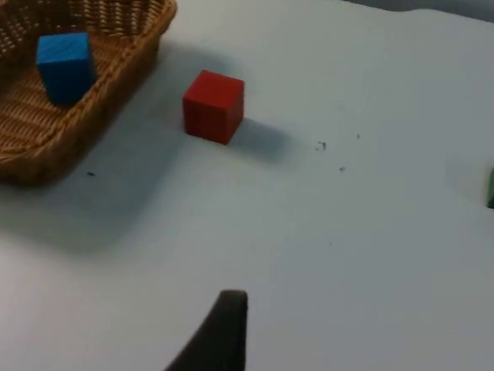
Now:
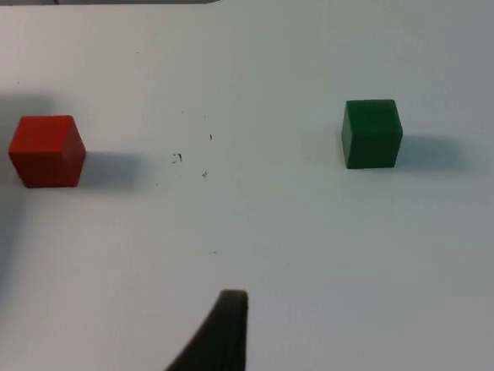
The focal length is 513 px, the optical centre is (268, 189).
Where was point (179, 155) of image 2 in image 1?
[323, 144]
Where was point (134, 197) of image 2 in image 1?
[273, 169]
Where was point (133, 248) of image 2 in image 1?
[259, 214]
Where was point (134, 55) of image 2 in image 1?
[310, 43]
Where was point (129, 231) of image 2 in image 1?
[260, 198]
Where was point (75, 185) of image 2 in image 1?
[226, 143]
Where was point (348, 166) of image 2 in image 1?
[489, 205]
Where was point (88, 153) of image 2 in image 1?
[244, 118]
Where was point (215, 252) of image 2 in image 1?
[332, 242]
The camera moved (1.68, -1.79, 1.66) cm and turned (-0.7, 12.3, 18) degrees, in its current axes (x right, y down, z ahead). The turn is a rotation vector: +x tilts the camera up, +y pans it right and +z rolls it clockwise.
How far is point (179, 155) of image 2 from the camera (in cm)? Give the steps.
Match in image 1: (323, 144)
Lens distortion: small
Without the rotation = (323, 144) rotated by (0.7, -12.3, -18) degrees = (197, 140)
Shift in x = 197 − 179 = 18 px
Pixels from centre = 197 − 268 = -71 px
Depth = (focal length × move right − pixels from centre × move ahead) ÷ shift = (513 × 1.68 − (-71) × 1.66) ÷ 18 = (861.84 − (-117.86)) ÷ 18 = 979.7 ÷ 18 = 54.4 cm
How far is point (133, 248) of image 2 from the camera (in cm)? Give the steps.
Match in image 1: (259, 214)
Lens distortion: small
Without the rotation = (259, 214) rotated by (0.7, -12.3, -18) degrees = (156, 227)
Shift in x = 156 − 133 = 23 px
Pixels from centre = 156 − 268 = -112 px
Depth = (focal length × move right − pixels from centre × move ahead) ÷ shift = (513 × 1.68 − (-112) × 1.66) ÷ 23 = (861.84 − (-185.92)) ÷ 23 = 1047.76 ÷ 23 = 45.6 cm
